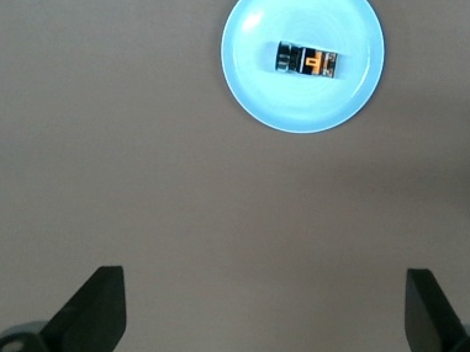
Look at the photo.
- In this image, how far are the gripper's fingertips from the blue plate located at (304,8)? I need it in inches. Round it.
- The blue plate located at (304,8) lies roughly 17 inches from the fingertips.
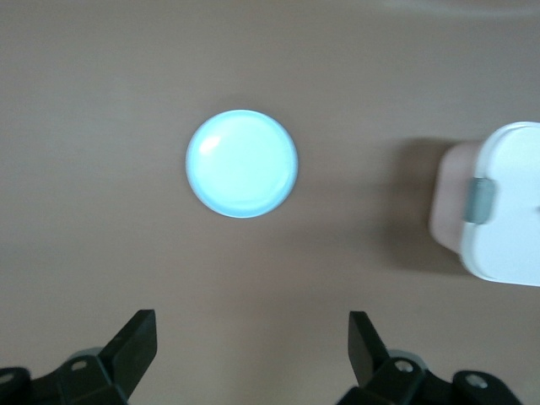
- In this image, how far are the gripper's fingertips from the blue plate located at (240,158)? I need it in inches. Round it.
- The blue plate located at (240,158) lies roughly 17 inches from the fingertips.
